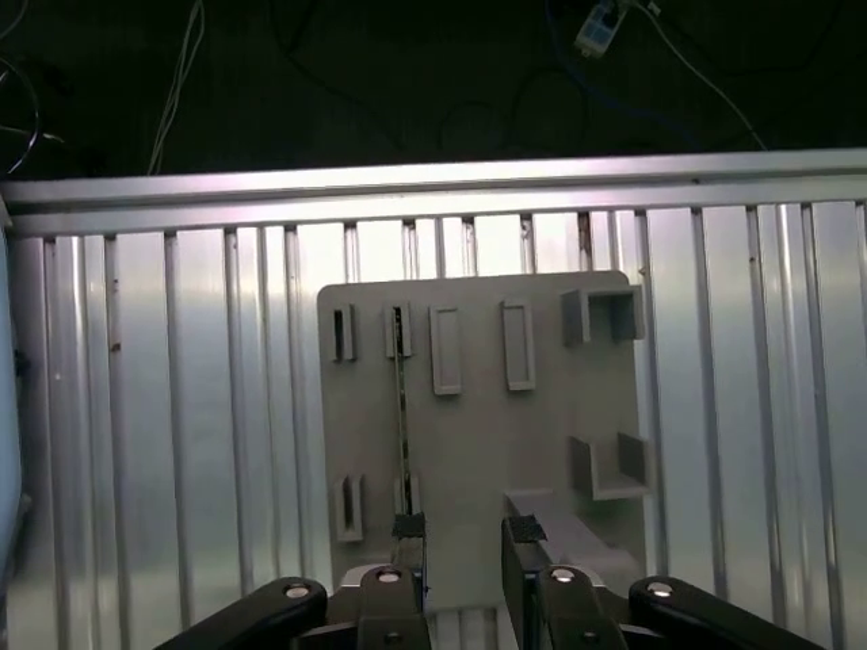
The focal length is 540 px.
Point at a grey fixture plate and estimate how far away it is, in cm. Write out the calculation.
Location: (507, 382)
Endpoints: (477, 278), (496, 603)
Size in pixels = √((496 - 477)² + (603 - 278)²) = 326 px
Physical size ≈ 21.3 cm
Depth = focal length × physical size / size in pixels = 540 × 21.3 / 326 = 35.3 cm
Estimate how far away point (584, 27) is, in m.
1.208
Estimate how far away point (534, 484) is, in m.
0.351
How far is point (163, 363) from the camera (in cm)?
35.2
